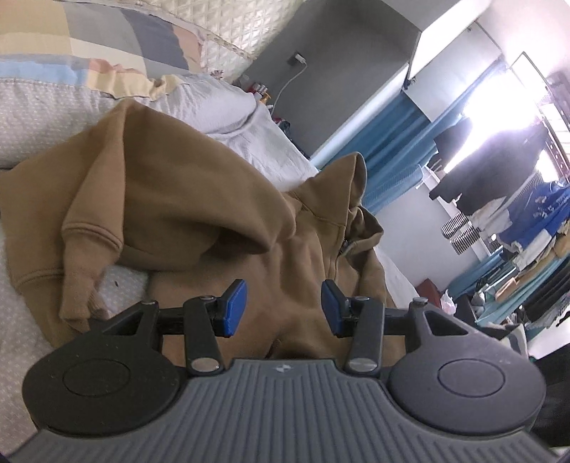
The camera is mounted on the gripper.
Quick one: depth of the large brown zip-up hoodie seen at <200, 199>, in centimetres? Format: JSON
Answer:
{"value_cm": 26.0}
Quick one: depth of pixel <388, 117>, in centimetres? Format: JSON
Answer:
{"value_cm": 210.0}
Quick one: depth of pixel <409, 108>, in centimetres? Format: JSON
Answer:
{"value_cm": 201.3}
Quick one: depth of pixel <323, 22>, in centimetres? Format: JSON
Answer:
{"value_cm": 123.9}
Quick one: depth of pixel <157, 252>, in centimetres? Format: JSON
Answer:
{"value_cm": 23.9}
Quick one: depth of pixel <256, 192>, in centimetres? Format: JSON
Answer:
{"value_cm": 31.5}
